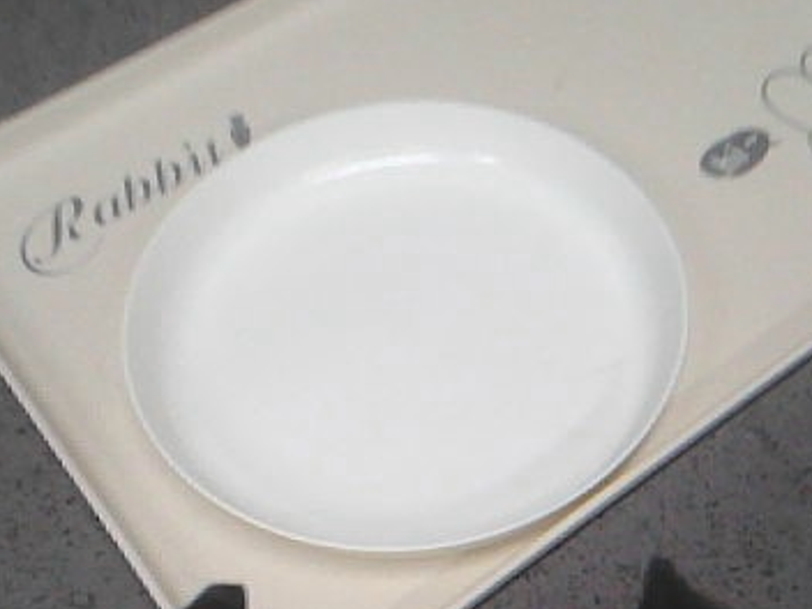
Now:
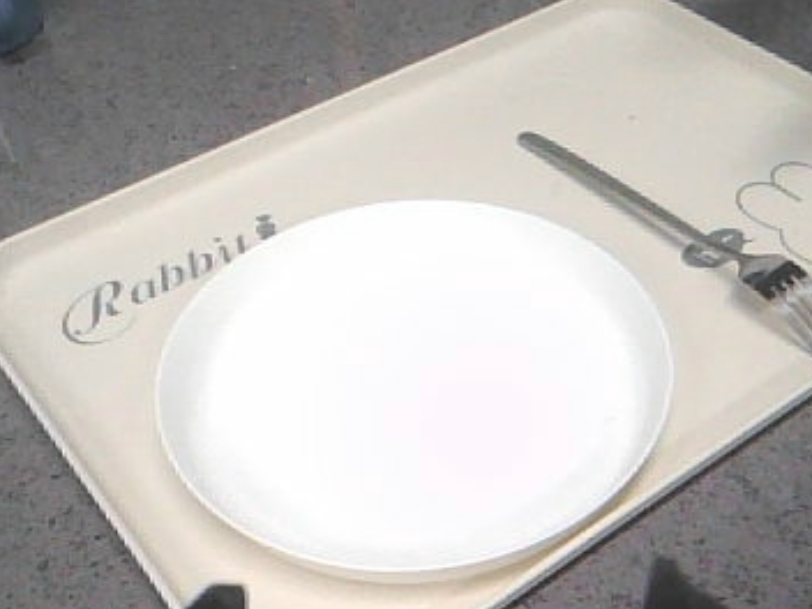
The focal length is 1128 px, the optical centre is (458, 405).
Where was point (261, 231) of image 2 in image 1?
[236, 137]
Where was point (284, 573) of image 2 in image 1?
[270, 549]
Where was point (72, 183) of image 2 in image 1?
[23, 75]
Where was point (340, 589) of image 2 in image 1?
[328, 560]
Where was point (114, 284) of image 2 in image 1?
[74, 202]
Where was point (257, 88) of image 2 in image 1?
out of view
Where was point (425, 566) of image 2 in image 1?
[419, 540]
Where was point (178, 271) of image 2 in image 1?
[144, 185]
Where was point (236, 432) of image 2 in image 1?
[213, 380]
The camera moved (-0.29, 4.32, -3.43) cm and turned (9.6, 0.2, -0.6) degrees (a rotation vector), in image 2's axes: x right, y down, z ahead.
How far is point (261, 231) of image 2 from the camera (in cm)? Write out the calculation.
Same point in image 1: (236, 137)
Lens distortion: small
Without the rotation = (236, 137) rotated by (-9.6, -0.2, 0.6) degrees = (239, 328)
Parallax in y = 328 - 231 = 97 px
Pixels from centre = 328 - 405 = -77 px
Depth = (focal length * move down - pixels from centre * move ahead) / parallax = (1128 * 4.32 - (-77) * (-3.43)) / 97 = (4872.96 - 264.11) / 97 = 4608.85 / 97 = 47.5 cm
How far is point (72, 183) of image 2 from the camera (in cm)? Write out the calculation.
Same point in image 1: (23, 75)
Lens distortion: small
Without the rotation = (23, 75) rotated by (-9.6, -0.2, 0.6) degrees = (36, 268)
Parallax in y = 268 - 183 = 85 px
Pixels from centre = 268 - 405 = -137 px
Depth = (focal length * move down - pixels from centre * move ahead) / parallax = (1128 * 4.32 - (-137) * (-3.43)) / 85 = (4872.96 - 469.91) / 85 = 4403.05 / 85 = 51.8 cm
